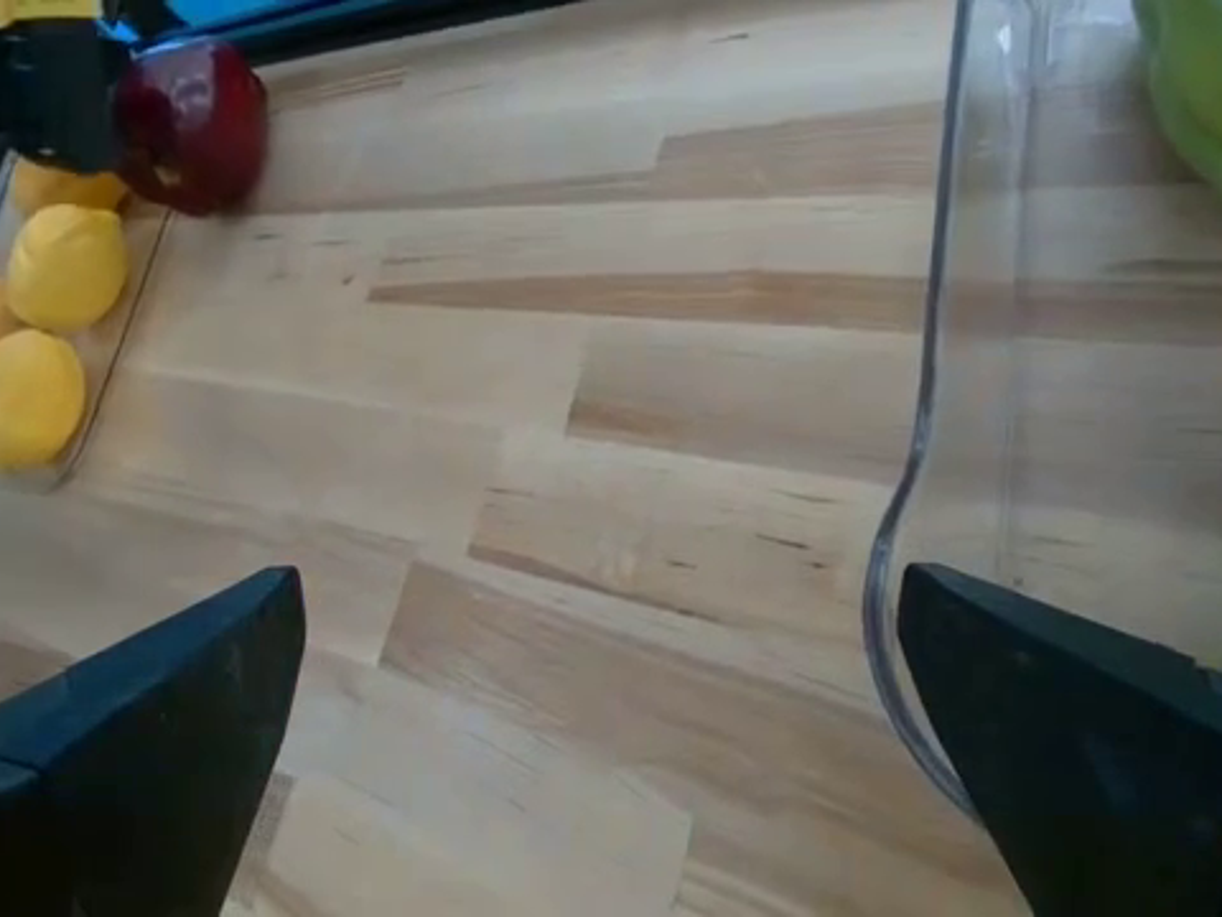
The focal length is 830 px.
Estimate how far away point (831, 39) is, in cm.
27.3
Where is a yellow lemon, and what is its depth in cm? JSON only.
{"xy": [70, 255], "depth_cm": 41.2}
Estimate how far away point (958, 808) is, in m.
0.187
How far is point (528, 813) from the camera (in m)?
0.238
